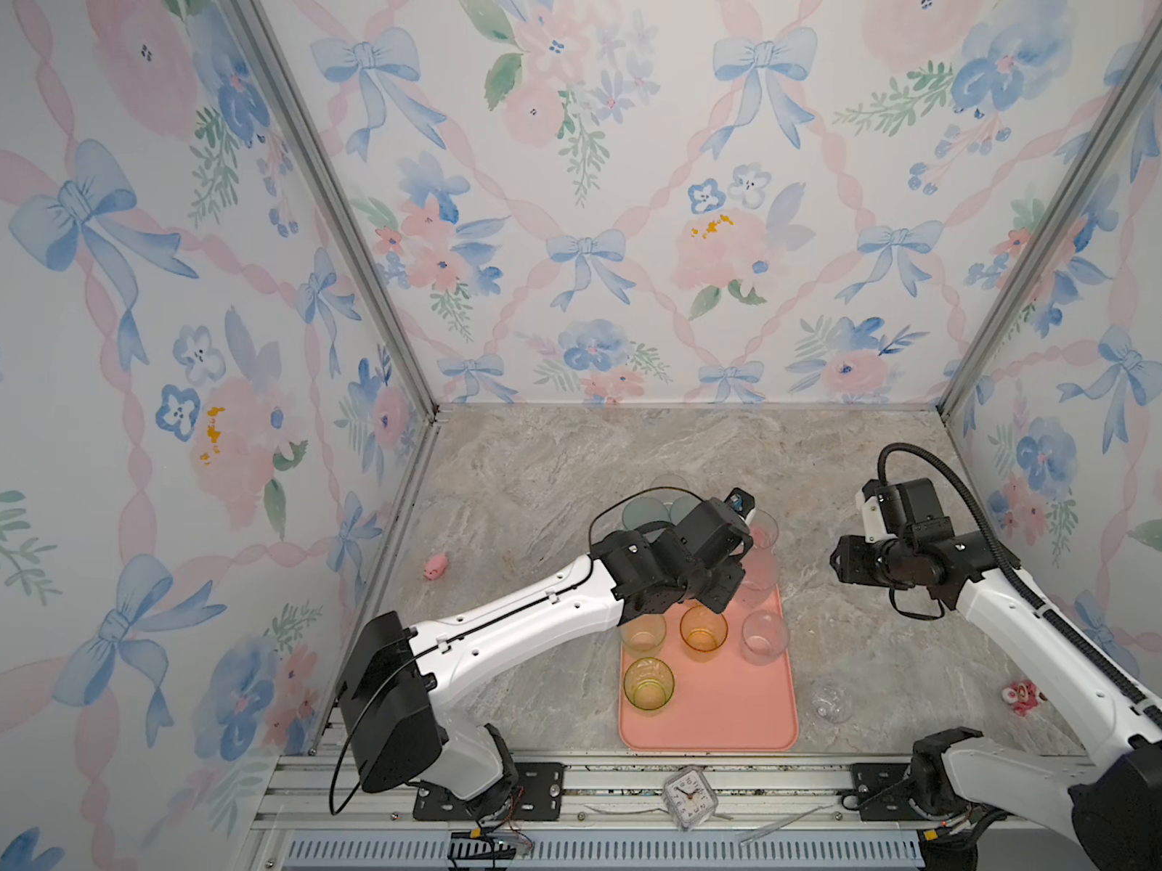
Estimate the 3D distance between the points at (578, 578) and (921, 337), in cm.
98.2
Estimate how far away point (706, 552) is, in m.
0.575
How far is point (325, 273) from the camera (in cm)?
91.2
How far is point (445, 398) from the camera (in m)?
1.273
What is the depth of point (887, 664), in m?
0.878
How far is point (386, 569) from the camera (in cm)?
100.4
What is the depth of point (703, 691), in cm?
83.6
